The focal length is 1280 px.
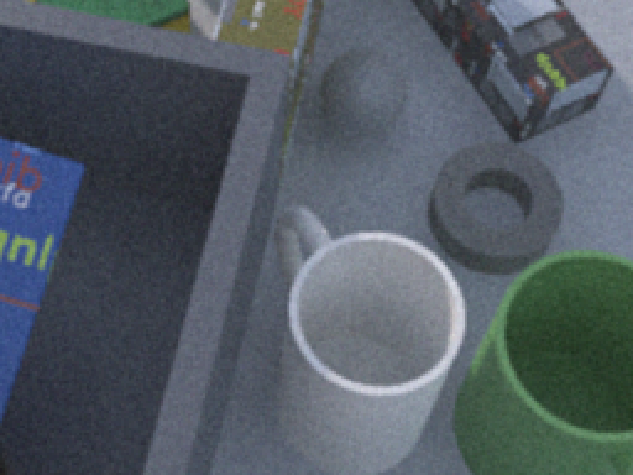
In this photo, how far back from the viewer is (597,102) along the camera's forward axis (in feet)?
2.086

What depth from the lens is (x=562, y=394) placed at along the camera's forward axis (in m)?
0.567

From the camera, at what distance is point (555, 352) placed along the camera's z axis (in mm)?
576

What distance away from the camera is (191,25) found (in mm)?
647

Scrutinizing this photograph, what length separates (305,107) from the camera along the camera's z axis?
629 millimetres

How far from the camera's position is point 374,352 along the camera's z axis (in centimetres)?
56.9

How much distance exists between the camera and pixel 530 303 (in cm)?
52.5
